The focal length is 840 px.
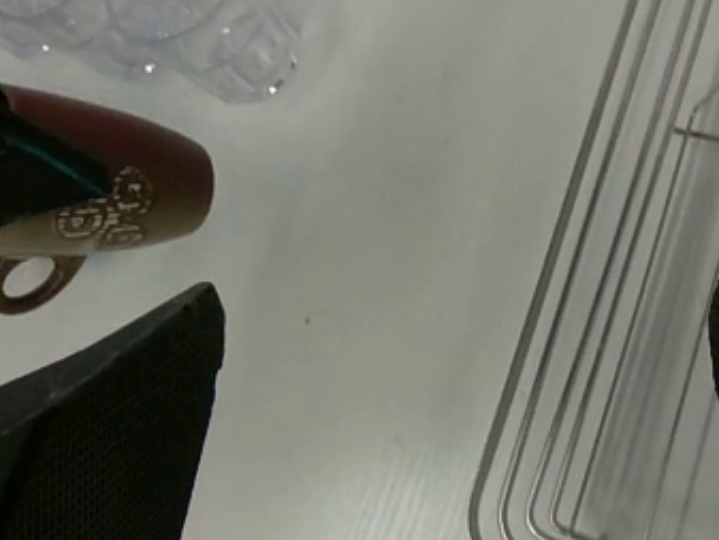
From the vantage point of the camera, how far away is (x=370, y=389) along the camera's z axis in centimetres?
43.9

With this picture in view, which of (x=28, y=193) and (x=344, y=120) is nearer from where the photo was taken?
(x=28, y=193)

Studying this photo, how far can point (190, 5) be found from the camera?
53.2 cm

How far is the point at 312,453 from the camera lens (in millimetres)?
441

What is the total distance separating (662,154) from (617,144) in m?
0.03

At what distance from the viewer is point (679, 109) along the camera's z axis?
16.33 inches

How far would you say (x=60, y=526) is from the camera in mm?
100

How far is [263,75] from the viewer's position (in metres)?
0.50

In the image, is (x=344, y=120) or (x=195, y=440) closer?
(x=195, y=440)

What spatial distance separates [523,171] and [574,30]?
0.09 m

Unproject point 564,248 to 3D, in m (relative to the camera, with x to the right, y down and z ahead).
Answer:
(0.105, -0.011, 0.419)

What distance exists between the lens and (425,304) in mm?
440

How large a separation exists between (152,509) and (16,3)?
1.589 ft

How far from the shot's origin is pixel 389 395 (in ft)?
1.43

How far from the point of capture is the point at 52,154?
0.31 m

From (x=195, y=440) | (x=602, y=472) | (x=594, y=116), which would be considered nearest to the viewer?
(x=195, y=440)

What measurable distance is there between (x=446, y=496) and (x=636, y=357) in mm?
112

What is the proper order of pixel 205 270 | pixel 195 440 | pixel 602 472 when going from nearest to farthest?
1. pixel 195 440
2. pixel 602 472
3. pixel 205 270

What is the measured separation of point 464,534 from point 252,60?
28.2cm

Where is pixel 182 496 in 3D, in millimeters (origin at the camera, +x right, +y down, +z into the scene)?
(-27, 34, 137)

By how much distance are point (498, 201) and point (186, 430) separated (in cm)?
32.5

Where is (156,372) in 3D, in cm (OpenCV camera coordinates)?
(-2.8, 1.4, 12.5)

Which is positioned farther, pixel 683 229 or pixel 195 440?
pixel 683 229
